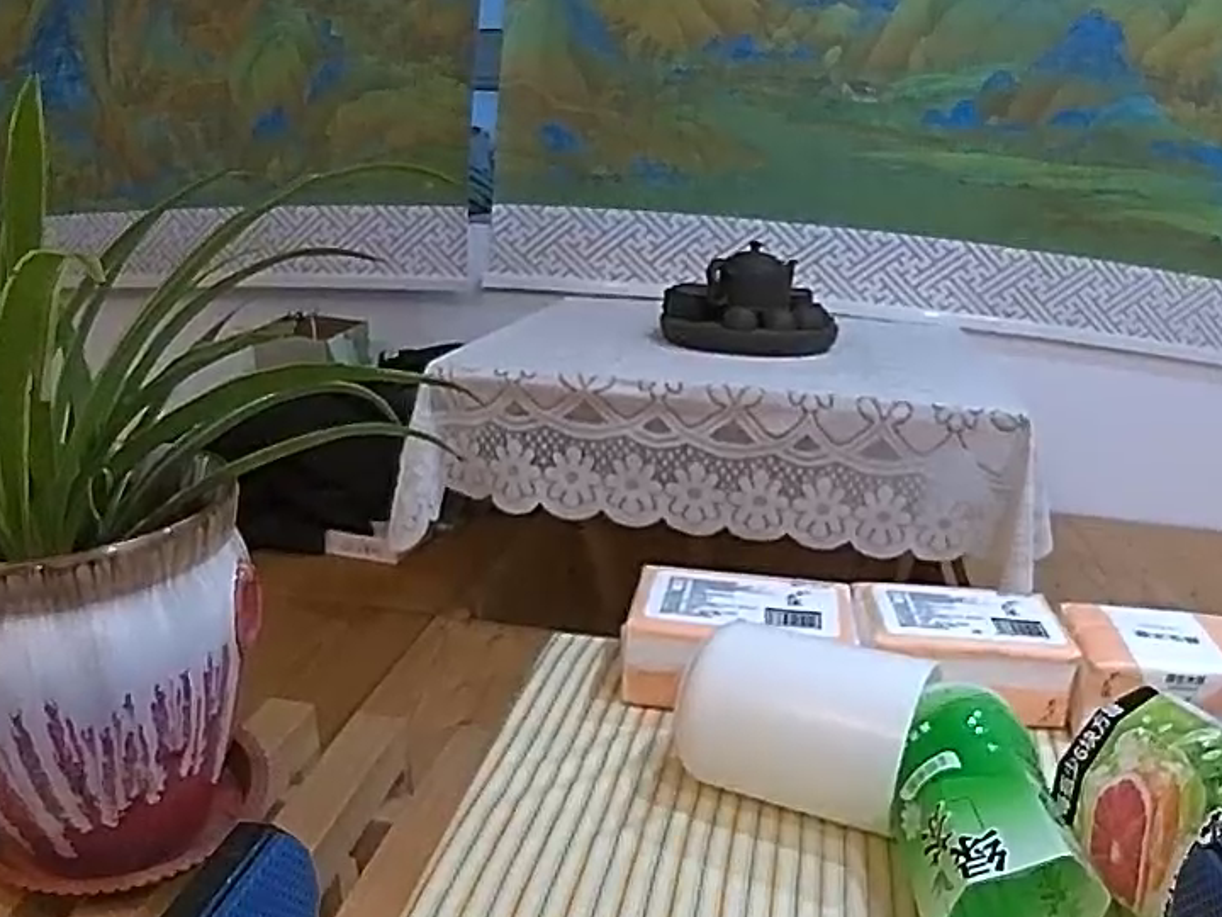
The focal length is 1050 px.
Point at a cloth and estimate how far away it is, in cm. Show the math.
Location: (888, 445)
Edges: (415, 418), (1035, 458)
Apparent size = √((1035 − 415)² + (458 − 418)²) = 621 px
Physical size ≈ 73.3 cm
Depth = focal length × physical size / apparent size = 1050 × 73.3 / 621 = 123.9 cm
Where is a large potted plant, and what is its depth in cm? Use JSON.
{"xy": [67, 568], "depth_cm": 29.6}
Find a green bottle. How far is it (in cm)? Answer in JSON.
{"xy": [1010, 897], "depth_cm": 32.1}
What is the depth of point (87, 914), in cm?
34.2
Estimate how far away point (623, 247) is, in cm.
181.7
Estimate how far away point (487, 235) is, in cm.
181.8
